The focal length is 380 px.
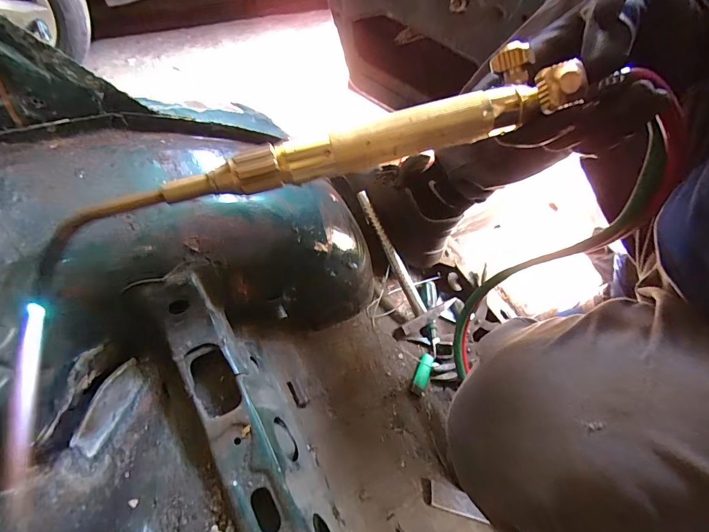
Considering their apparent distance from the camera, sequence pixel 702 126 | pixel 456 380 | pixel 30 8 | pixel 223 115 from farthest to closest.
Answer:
1. pixel 30 8
2. pixel 456 380
3. pixel 223 115
4. pixel 702 126

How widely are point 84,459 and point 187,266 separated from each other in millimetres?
202

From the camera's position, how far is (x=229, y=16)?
200.8 cm

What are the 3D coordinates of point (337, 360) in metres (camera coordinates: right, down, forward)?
(-0.028, 0.155, 0.625)

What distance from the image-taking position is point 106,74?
1.73 metres

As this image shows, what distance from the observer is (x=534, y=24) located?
472 mm

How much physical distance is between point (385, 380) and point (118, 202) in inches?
21.32

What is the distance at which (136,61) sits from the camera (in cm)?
176.9

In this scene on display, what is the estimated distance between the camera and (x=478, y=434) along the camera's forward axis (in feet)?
0.76

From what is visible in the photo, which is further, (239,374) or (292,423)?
(292,423)

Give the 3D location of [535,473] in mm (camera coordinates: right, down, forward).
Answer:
(93, 107, 197)

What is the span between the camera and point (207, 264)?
1.193 feet

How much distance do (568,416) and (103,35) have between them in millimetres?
2433

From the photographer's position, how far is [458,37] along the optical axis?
2.425ft

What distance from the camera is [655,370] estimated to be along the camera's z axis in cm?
22.4

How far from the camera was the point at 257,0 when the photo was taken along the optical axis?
2039 millimetres

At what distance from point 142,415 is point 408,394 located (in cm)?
41.1

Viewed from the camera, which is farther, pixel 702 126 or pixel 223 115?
pixel 223 115

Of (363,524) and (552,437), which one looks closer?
(552,437)

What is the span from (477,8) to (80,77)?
2.187 feet

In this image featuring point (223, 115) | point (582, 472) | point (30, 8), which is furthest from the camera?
point (30, 8)

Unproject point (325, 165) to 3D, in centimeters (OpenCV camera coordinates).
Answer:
(-1.7, -5.9, 22.4)

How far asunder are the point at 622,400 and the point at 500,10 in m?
0.71
